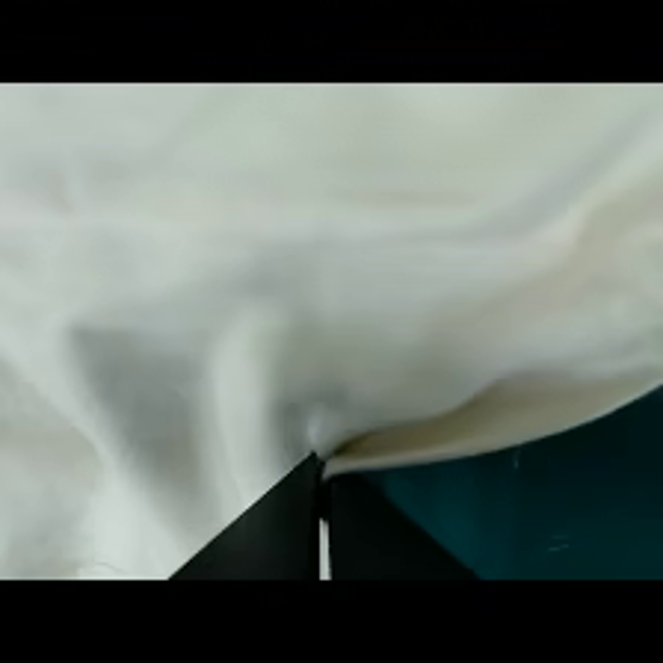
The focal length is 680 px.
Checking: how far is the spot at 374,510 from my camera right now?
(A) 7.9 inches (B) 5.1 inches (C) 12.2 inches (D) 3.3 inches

B

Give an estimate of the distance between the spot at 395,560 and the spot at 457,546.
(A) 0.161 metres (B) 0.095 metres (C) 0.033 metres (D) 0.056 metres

D

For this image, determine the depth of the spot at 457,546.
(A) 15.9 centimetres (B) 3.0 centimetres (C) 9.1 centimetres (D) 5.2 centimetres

A

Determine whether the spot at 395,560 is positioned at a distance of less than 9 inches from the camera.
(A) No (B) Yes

B

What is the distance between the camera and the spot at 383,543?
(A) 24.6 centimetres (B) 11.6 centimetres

B

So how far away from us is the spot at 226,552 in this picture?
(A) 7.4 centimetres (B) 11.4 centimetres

B

